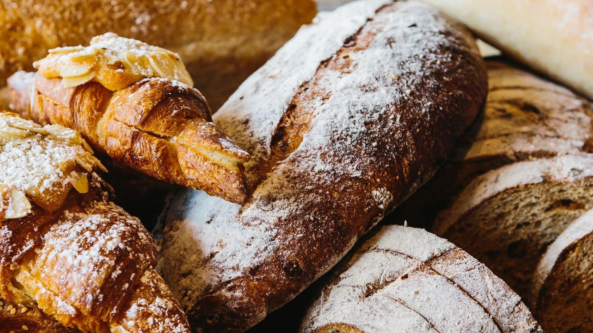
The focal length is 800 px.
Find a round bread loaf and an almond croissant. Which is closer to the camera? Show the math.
Round bread loaf: at (322, 157), depth ~ 41.6 cm
Almond croissant: at (39, 230), depth ~ 36.9 cm
Comparison: 36.9 < 41.6
Answer: almond croissant
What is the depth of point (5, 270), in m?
0.364
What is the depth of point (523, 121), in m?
0.511
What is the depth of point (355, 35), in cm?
49.1
